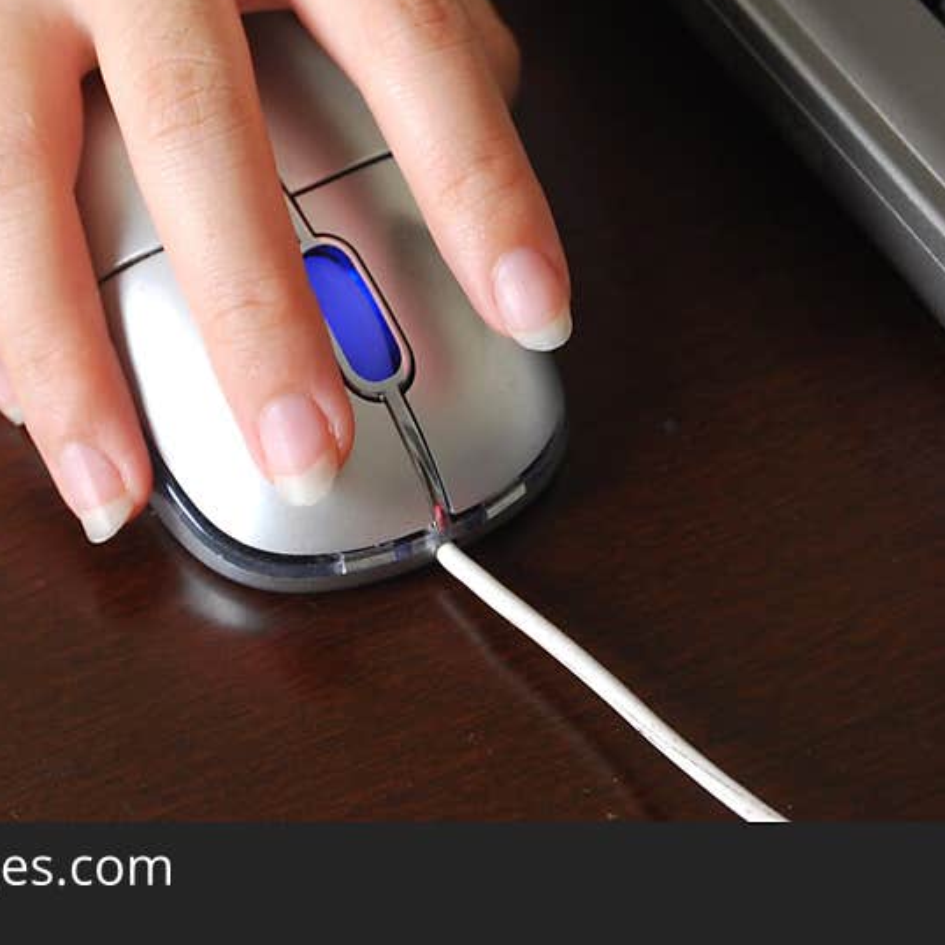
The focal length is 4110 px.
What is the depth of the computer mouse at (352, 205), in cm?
54.0
